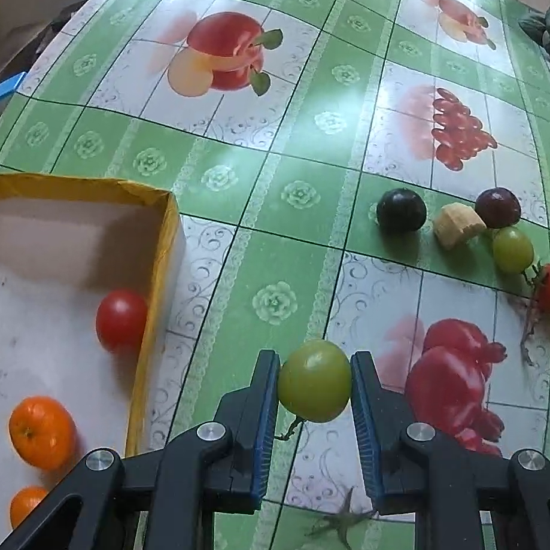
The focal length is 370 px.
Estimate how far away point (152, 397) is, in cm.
16.3
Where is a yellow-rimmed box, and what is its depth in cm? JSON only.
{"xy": [16, 261], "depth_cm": 17.4}
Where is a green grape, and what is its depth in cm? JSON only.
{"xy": [511, 245], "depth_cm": 19.3}
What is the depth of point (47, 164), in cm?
19.8
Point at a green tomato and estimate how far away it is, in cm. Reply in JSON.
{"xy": [315, 372], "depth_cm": 10.9}
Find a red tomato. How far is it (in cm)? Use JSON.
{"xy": [122, 310], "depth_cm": 15.2}
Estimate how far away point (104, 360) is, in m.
0.165
